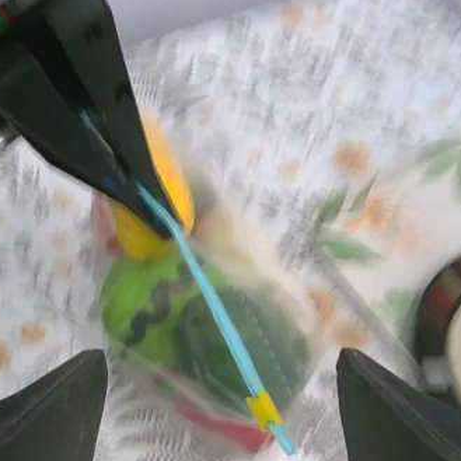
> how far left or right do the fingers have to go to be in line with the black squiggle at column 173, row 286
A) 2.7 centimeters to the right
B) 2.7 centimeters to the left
B)
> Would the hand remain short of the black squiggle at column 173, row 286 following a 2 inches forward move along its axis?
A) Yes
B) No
A)
